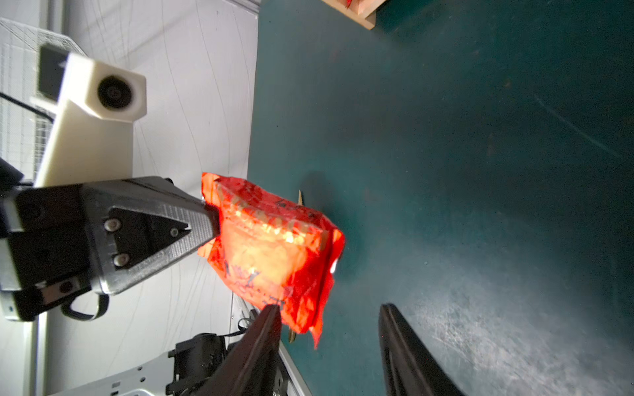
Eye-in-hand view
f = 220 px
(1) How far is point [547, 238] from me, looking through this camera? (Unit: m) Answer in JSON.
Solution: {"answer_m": 0.119}
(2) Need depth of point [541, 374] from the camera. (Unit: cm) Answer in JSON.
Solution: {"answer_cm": 11.6}
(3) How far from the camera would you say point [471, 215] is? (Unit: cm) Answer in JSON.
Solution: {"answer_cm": 14.9}
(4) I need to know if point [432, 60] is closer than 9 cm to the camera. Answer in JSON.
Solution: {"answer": false}
